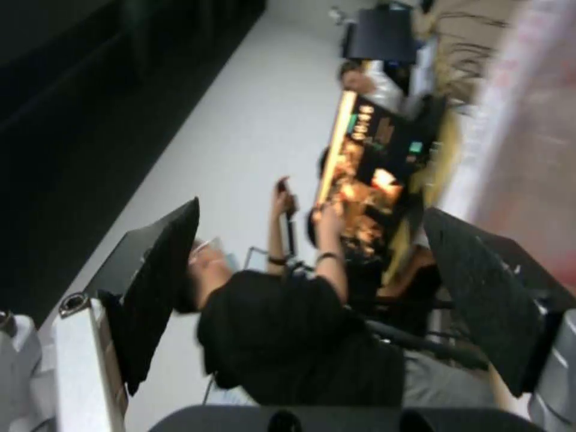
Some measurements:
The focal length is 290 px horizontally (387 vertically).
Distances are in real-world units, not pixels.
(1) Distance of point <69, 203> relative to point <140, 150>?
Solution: 0.90 meters
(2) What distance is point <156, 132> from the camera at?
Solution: 3.54 meters
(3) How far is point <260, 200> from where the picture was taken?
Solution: 3.41 meters
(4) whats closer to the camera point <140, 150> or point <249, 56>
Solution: Point <140, 150>
